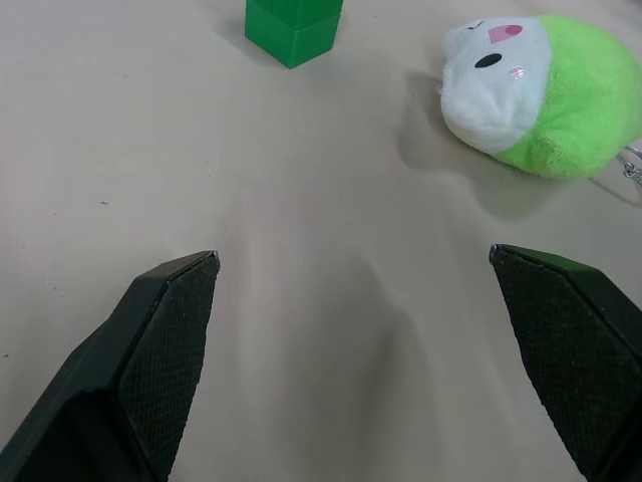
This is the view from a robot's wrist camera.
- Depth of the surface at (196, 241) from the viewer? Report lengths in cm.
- The distance between the lens and the surface at (196, 241) is 12.7 cm.
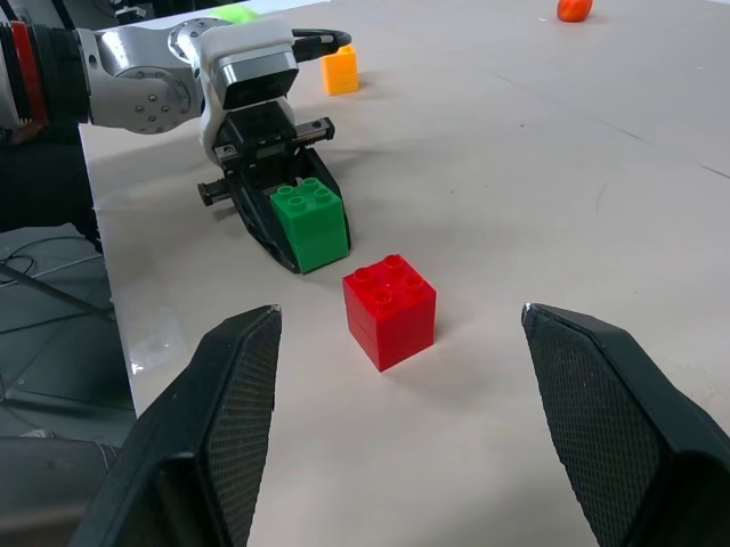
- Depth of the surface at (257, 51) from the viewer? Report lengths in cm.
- The distance between the lens and the surface at (257, 51) is 22.7 cm.
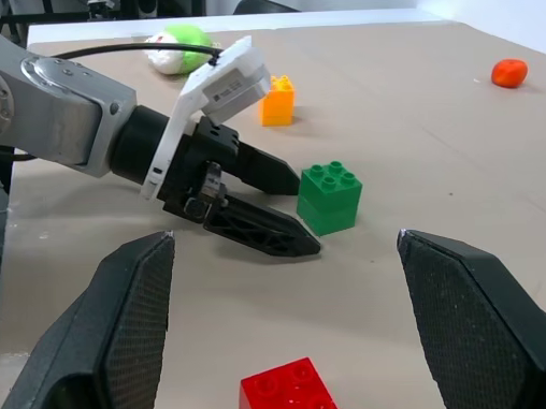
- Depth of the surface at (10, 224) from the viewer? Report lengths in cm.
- The distance between the lens and the surface at (10, 224) is 27.9 cm.
